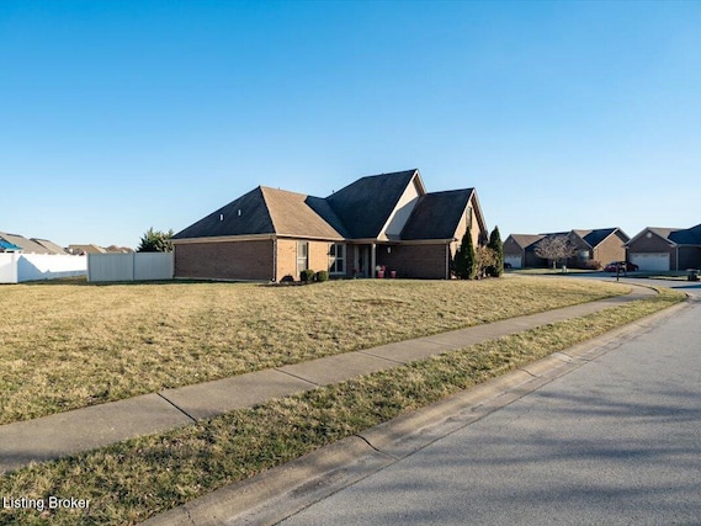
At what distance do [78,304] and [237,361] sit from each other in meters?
9.82

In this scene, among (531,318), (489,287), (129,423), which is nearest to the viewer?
(129,423)

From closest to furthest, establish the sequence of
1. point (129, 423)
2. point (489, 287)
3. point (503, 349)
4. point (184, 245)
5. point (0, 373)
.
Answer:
point (129, 423), point (0, 373), point (503, 349), point (489, 287), point (184, 245)

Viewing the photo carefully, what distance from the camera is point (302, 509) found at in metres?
3.08

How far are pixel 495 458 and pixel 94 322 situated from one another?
31.9 ft

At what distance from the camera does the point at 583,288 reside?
22.4m

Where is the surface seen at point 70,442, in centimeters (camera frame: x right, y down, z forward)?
(-258, 166, 382)

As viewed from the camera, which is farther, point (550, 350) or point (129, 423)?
point (550, 350)

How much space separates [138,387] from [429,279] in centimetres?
2349

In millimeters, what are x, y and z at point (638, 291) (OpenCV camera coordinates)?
(15233, 1502, 22221)

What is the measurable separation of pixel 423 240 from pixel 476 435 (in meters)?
23.9

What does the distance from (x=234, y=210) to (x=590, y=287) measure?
21.6 m

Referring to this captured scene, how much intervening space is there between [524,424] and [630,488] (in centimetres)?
135

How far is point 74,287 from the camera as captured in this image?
68.2ft

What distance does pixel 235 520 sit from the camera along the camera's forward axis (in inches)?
115

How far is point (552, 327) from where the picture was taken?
10.4 metres

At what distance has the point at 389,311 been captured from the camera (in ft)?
41.4

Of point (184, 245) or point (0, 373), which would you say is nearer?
point (0, 373)

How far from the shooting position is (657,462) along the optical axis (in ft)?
12.3

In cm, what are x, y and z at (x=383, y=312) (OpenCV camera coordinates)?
(98, 146, 1233)

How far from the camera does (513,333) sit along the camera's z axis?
9.52 metres

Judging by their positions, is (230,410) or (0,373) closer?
(230,410)

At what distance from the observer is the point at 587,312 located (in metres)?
13.5
